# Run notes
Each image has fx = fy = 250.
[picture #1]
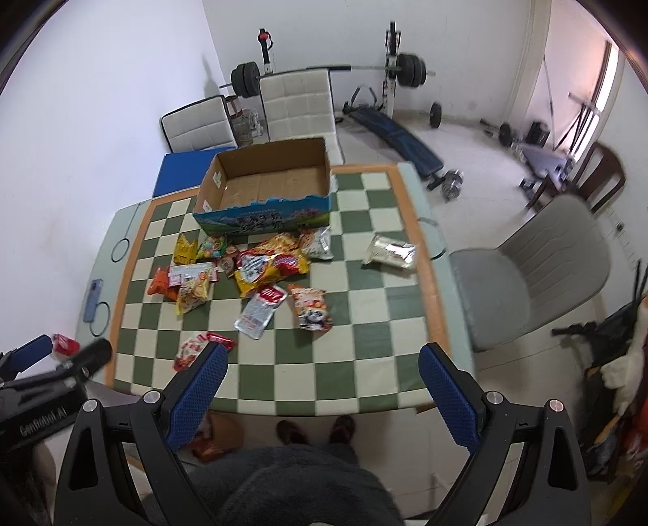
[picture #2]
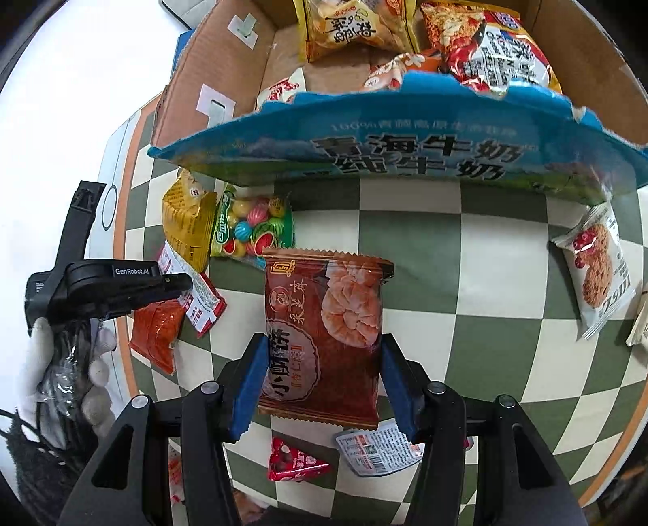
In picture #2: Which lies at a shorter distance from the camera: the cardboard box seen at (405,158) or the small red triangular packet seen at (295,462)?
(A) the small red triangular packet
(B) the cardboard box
B
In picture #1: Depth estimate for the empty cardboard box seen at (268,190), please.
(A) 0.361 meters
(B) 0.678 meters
B
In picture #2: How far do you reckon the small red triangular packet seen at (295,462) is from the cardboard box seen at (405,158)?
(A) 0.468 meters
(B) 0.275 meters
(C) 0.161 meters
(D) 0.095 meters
B
